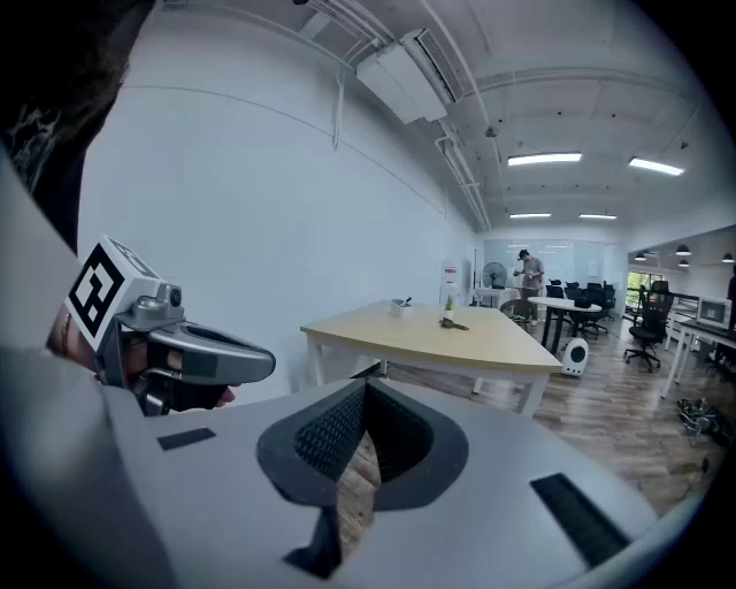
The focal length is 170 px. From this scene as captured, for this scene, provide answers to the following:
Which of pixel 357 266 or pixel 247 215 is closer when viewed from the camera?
pixel 247 215

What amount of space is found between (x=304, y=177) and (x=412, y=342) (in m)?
1.22

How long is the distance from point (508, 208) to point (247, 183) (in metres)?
6.67

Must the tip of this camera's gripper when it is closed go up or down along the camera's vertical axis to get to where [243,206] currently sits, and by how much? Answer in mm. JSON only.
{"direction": "up", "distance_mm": 534}

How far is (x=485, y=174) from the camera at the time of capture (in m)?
3.53

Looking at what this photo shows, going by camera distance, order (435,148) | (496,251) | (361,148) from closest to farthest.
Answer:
(361,148) < (435,148) < (496,251)

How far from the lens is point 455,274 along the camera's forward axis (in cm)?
289.1

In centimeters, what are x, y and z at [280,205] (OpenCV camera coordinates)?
(-53.9, -54.2, 94.8)

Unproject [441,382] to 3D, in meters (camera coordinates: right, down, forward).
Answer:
(0.723, 0.878, 1.503)

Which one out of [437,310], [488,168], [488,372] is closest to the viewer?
[488,372]

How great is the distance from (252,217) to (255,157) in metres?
0.40

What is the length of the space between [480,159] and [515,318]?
359.4cm

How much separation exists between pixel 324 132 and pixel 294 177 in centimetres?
55.8

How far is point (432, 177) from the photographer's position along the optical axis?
2.67 m

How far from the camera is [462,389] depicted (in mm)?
1363

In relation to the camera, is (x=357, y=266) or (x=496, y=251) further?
(x=496, y=251)

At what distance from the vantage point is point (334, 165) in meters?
1.20

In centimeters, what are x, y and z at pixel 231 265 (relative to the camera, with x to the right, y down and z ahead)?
(-72.2, -14.6, 78.7)

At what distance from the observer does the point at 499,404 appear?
1.08m

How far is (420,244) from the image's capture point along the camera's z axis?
231.6 cm

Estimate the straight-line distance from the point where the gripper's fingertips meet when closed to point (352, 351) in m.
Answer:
0.60

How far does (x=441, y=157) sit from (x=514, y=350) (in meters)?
3.88

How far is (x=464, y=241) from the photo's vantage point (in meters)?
4.20

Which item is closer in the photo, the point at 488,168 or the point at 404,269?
the point at 404,269

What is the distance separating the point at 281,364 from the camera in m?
1.02

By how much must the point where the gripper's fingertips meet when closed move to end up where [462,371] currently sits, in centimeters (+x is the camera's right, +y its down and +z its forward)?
(31.0, 19.5, 37.3)

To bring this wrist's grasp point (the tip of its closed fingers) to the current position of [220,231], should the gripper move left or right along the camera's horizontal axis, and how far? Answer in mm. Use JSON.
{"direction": "left", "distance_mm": 761}
